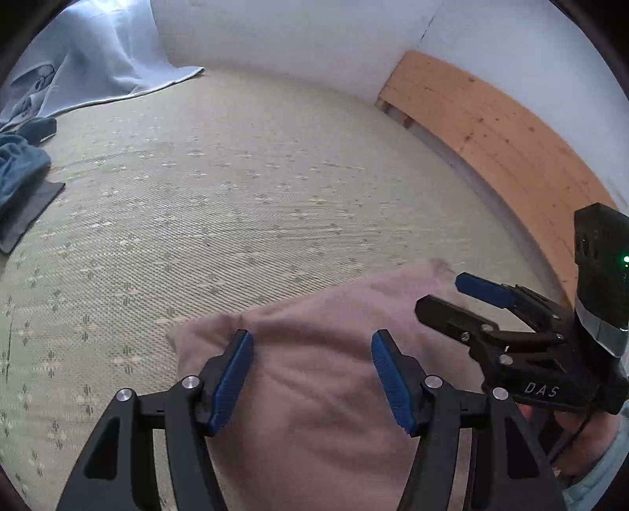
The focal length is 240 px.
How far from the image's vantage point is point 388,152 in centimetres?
59.1

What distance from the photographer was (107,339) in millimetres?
129

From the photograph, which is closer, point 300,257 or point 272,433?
point 272,433

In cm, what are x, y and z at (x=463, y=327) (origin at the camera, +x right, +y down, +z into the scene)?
(9.4, 3.4, 12.4)

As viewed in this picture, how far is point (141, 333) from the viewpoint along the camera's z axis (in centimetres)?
14.6

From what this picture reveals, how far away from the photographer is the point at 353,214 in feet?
1.102

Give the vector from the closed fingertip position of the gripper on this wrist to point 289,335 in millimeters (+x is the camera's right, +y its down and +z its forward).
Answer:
(-15, 12, 40)

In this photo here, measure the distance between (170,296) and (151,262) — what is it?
4.2 cm

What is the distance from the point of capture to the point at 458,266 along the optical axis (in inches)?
14.66

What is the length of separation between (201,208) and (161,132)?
23.9 cm

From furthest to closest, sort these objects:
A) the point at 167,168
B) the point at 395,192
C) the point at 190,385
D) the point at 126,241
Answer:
the point at 395,192 > the point at 167,168 > the point at 126,241 > the point at 190,385

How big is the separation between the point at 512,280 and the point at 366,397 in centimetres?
56.6

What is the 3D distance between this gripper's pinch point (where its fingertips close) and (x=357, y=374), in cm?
6.4

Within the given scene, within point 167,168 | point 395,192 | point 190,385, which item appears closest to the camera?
point 190,385

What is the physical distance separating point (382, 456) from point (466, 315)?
0.381ft

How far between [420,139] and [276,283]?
116.1 centimetres

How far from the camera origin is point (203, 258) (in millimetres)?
213

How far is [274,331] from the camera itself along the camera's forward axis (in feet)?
0.553

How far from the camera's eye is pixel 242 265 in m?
0.224

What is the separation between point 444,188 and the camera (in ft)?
1.998

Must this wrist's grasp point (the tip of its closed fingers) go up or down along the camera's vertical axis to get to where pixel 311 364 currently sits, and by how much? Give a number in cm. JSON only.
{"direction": "down", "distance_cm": 3.1}

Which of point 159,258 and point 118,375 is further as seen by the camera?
point 159,258

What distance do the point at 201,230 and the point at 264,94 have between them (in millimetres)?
632

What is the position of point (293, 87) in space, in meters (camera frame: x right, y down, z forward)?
(-0.069, -0.755, 0.781)

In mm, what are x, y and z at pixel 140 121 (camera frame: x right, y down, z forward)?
(-344, -305, 327)

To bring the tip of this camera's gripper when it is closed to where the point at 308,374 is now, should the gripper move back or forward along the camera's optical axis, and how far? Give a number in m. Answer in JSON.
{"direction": "forward", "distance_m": 0.025}
